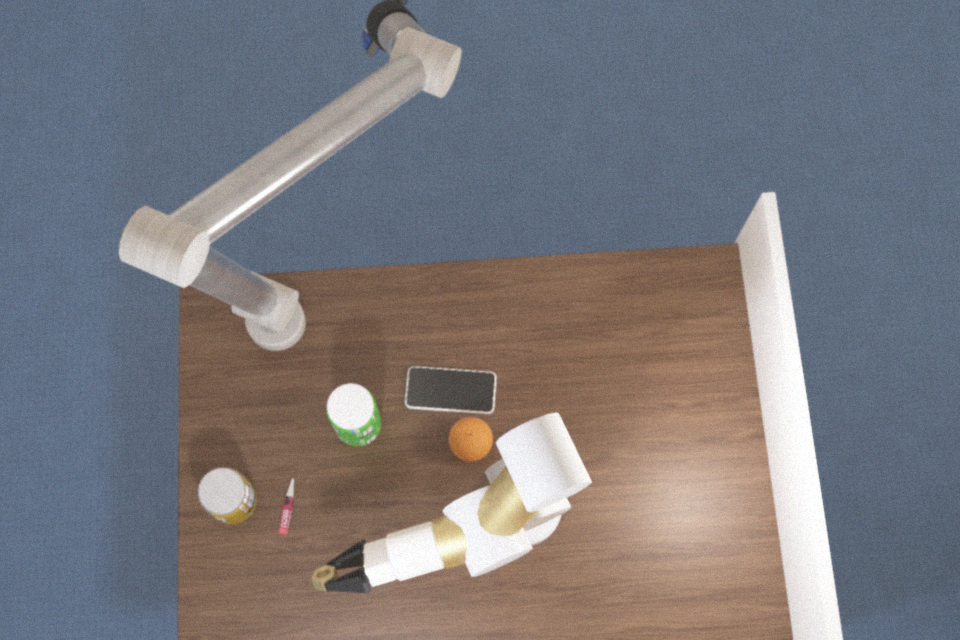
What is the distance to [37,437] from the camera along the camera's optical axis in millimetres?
2818

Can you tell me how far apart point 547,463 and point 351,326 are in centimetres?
60.4

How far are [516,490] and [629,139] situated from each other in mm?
1616

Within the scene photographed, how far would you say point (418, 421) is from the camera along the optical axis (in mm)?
2011

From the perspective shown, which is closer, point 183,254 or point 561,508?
point 183,254

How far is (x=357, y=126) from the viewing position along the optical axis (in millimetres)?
1610

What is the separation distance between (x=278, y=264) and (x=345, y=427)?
3.759 ft

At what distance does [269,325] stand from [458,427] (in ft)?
1.117

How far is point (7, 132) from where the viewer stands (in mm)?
3046

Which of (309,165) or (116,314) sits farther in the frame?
(116,314)

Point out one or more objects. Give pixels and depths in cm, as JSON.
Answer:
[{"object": "nut", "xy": [323, 576], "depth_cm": 172.4}]

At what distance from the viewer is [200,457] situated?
1.994 metres

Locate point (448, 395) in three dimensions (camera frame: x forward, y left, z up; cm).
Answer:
(201.6, 5.2, -12.5)

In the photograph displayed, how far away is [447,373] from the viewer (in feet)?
6.650

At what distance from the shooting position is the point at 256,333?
6.625 ft

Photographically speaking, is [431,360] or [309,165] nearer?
[309,165]

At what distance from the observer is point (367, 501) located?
1.972 metres

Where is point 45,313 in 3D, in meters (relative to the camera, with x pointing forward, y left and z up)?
(2.906, 1.035, 0.015)
